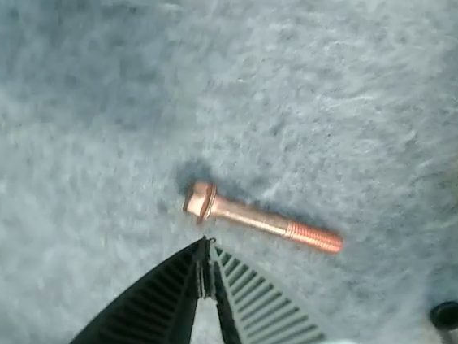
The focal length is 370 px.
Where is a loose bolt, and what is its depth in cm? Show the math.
Location: (258, 218)
Edge pixels: (187, 197), (342, 242)
Size in pixels = sqrt((342 - 187)^2 + (242 - 197)^2) = 161 px
Actual size: about 7.7 cm
Distance from the camera = focal length * actual size / size in pixels = 370 * 7.7 / 161 = 17.7 cm
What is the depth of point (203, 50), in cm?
15.2
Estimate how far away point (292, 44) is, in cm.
15.3
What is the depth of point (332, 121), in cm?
16.1
